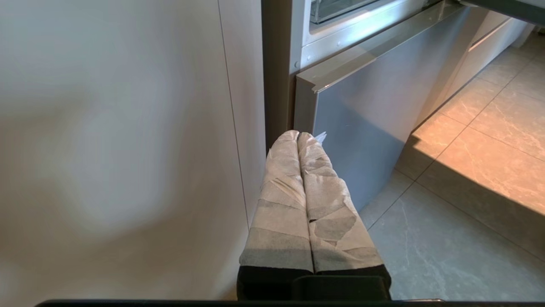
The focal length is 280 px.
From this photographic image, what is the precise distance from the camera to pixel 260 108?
1.604 feet

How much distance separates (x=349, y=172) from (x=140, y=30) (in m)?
0.61

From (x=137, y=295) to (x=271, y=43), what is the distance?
0.51 m

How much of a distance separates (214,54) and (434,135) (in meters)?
1.47

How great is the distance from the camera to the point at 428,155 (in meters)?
1.39

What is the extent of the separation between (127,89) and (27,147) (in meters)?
0.11

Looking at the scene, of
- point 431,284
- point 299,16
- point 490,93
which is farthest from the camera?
point 490,93

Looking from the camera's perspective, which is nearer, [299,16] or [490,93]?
[299,16]

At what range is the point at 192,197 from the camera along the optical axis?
489 millimetres

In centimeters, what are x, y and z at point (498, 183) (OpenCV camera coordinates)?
(105.6, 13.5, 128.1)

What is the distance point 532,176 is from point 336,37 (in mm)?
1423

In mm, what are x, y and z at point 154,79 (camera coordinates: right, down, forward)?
(-134, -87, 321)

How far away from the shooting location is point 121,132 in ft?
1.08

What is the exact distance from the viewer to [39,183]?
11.56 inches

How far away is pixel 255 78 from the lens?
44.1 centimetres

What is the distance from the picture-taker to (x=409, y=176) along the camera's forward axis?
1.31 metres

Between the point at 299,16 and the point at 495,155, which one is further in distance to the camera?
the point at 495,155

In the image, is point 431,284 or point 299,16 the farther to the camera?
point 431,284

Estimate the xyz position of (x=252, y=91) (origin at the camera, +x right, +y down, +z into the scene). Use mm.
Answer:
(-30, -103, 451)

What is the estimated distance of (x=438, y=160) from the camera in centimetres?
137.2

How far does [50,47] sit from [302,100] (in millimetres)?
332

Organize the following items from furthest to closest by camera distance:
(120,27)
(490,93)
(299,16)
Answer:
(490,93) > (299,16) > (120,27)

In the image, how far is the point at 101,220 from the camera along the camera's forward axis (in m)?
0.38
